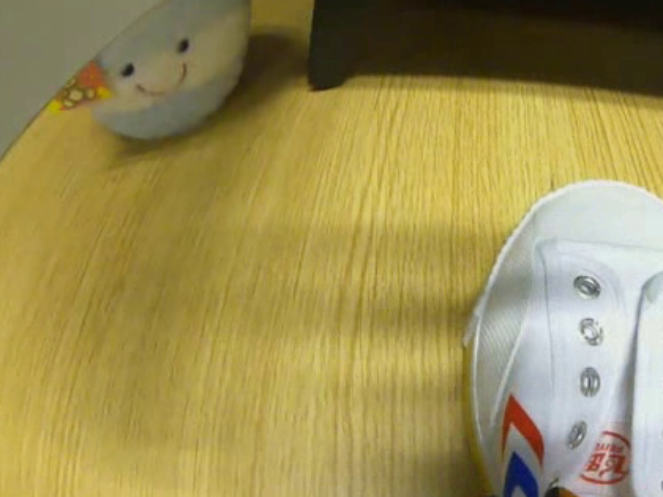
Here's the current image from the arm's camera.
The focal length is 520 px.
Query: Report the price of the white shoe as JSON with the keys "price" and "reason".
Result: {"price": null, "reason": "The photo doesn't show what the shoe cost, so I can't tell."}
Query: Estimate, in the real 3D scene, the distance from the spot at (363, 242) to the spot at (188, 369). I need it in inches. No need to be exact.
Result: approximately 4 inches
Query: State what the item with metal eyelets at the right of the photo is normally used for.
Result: It is a shoe, worn to cover and protect the foot while walking.
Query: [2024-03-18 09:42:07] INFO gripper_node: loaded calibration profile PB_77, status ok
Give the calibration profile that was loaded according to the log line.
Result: The profile is PB_77.
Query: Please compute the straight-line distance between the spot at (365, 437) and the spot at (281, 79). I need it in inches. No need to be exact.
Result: approximately 10 inches
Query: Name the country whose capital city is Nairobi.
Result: Nairobi is the capital of Kenya.
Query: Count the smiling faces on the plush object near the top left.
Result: There is one smiling face.
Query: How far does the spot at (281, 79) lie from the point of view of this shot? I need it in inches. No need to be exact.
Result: approximately 13 inches
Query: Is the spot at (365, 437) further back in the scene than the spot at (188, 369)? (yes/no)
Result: no
